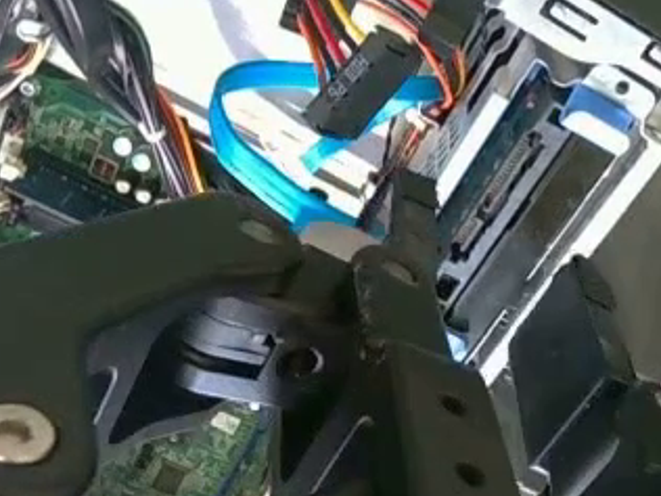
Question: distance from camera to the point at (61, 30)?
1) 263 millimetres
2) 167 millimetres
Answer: 1) 263 millimetres

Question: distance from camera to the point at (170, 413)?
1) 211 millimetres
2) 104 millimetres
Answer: 2) 104 millimetres

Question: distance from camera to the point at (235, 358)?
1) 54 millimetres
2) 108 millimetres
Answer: 2) 108 millimetres

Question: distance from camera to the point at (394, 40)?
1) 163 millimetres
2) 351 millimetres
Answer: 1) 163 millimetres

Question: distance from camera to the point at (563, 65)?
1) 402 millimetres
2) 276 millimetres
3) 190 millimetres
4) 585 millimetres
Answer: 3) 190 millimetres

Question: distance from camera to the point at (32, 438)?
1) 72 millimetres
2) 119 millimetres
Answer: 1) 72 millimetres

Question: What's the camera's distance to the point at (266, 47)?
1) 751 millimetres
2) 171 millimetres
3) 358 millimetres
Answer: 3) 358 millimetres

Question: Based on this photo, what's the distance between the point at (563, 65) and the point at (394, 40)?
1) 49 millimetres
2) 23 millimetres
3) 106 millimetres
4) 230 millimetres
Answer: 1) 49 millimetres

